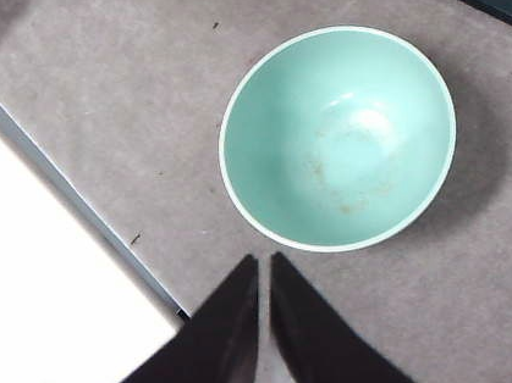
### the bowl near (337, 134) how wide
4.9 inches wide.

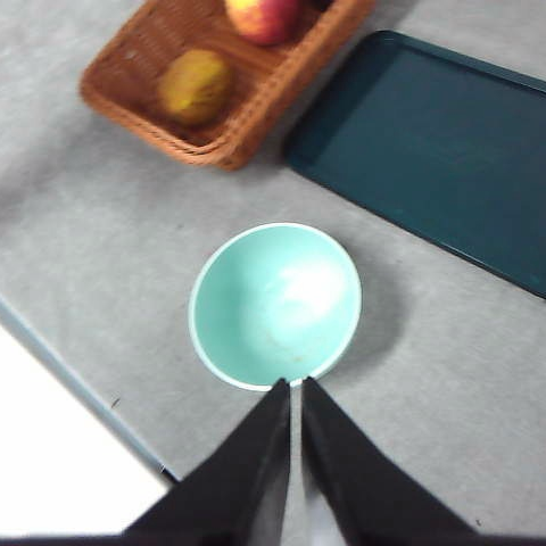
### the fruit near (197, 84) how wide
2.3 inches wide.

